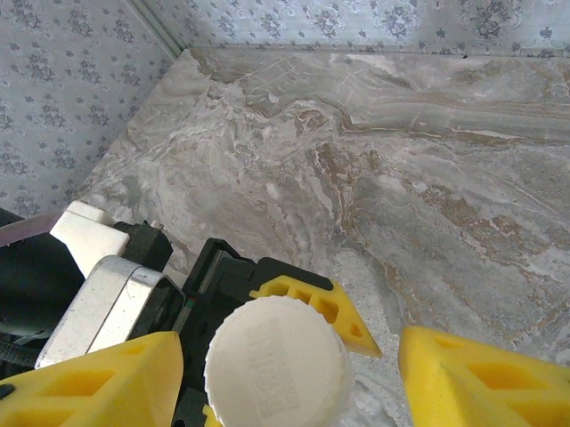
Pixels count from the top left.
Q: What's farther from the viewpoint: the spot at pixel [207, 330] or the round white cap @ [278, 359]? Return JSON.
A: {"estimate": "spot at pixel [207, 330]"}
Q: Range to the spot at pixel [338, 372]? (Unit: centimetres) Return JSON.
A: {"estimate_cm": 8.3}
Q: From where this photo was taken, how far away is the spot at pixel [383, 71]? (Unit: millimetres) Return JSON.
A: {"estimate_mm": 488}
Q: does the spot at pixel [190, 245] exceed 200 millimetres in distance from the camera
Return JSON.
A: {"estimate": true}
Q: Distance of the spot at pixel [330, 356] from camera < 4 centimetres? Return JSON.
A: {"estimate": false}
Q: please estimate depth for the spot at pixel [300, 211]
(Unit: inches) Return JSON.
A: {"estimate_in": 17.2}
